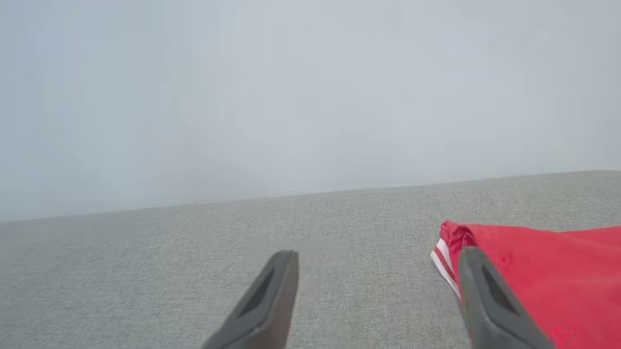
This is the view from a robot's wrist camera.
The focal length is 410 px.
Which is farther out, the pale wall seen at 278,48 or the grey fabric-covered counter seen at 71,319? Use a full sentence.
Of the pale wall seen at 278,48 and the grey fabric-covered counter seen at 71,319, the one sitting further away is the pale wall.

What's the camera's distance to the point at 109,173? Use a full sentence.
In this image, the depth of the point at 109,173 is roughly 25.0 in.

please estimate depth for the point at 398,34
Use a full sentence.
Judging by eye, the point at 398,34 is 20.2 in from the camera.

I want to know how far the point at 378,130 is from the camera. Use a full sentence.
Looking through the camera, the point at 378,130 is about 22.0 in away.

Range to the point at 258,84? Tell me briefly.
The point at 258,84 sits 22.0 in from the camera.

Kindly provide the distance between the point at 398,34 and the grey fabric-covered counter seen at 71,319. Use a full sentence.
The Euclidean distance from the point at 398,34 to the grey fabric-covered counter seen at 71,319 measures 17.4 in.

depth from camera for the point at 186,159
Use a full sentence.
The distance from the camera to the point at 186,159 is 24.1 in.

